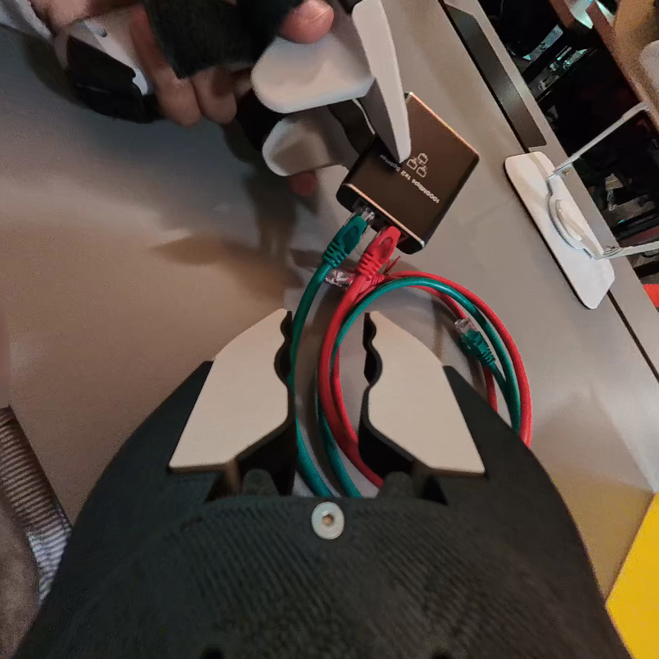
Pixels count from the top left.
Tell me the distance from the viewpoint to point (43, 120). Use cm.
Approx. 12.9 cm
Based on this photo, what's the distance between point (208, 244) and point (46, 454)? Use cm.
Approx. 11.0 cm
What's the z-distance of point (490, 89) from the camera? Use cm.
Approx. 42.0 cm
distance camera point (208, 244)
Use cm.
Approx. 15.0 cm
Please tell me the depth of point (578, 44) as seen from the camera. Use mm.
Approx. 1232 mm
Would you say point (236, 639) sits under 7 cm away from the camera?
Yes
